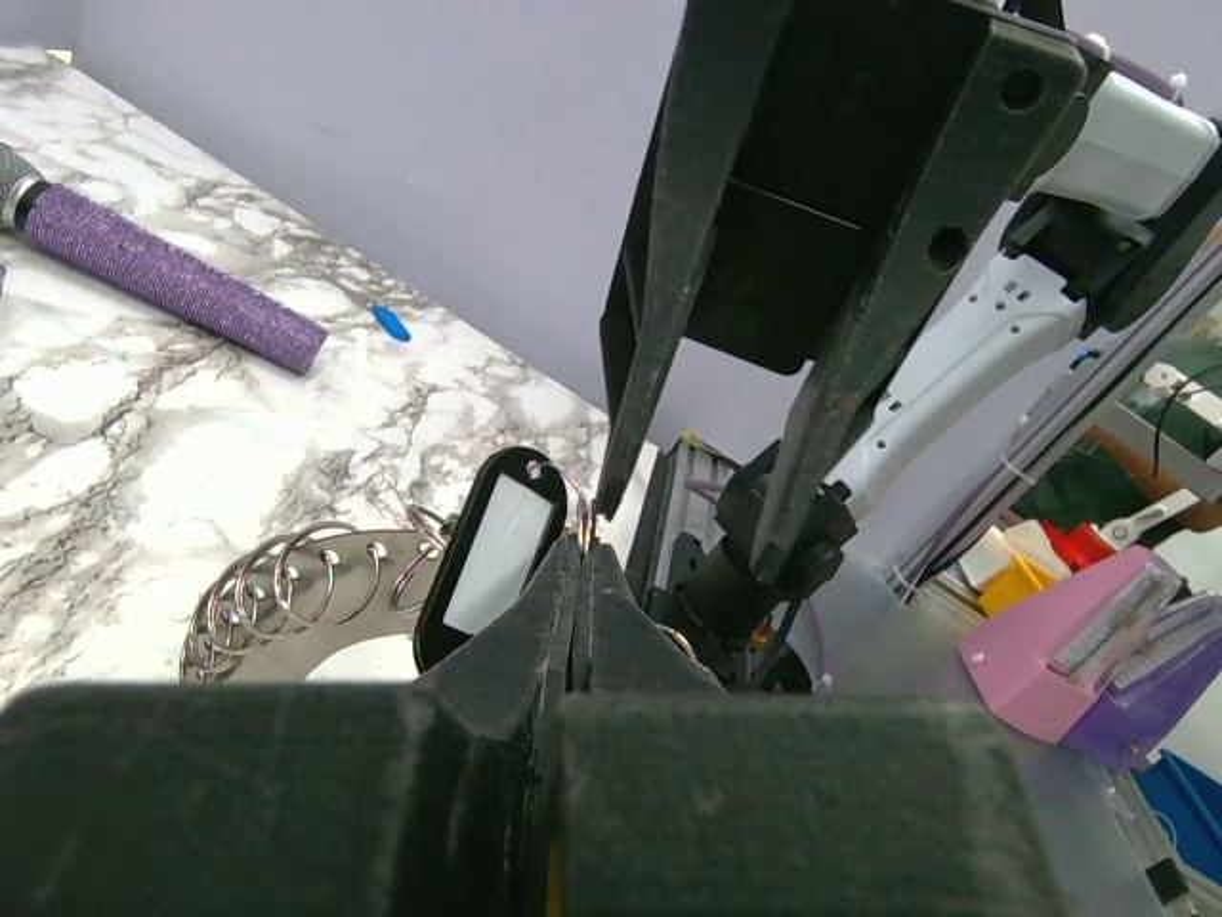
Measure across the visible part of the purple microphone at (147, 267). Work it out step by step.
True size ≈ 4.0 cm
Endpoints: (133, 293), (163, 240)
Apparent size = √((163 − 133)² + (293 − 240)²) = 61 px
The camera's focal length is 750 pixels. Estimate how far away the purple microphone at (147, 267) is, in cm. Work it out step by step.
Distance from the camera = focal length × true size ÷ apparent size = 750 × 4.0 ÷ 61 = 49.2 cm
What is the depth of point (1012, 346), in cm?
45.7
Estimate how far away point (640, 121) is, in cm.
70.5
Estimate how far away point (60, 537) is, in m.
0.332
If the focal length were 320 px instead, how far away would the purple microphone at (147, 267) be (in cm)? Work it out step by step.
Distance from the camera = focal length × true size ÷ apparent size = 320 × 4.0 ÷ 61 = 21.0 cm
